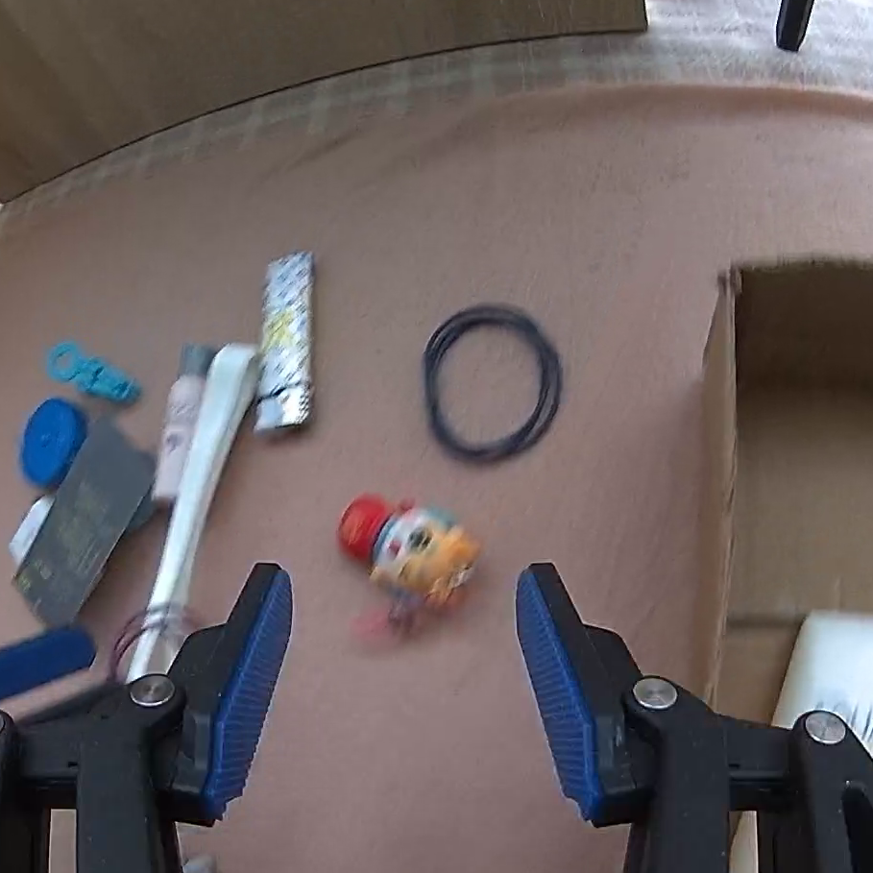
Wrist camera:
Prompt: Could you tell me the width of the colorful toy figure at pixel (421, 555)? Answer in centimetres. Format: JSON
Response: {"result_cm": 3.3}

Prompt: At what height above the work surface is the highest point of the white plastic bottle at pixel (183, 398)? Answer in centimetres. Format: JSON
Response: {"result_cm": 1.8}

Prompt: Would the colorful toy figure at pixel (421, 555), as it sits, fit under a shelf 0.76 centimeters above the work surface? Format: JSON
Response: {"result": false}

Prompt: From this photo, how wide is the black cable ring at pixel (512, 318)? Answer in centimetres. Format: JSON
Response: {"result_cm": 5.1}

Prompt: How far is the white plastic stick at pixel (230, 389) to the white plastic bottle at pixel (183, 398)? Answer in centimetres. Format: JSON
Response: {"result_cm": 2.5}

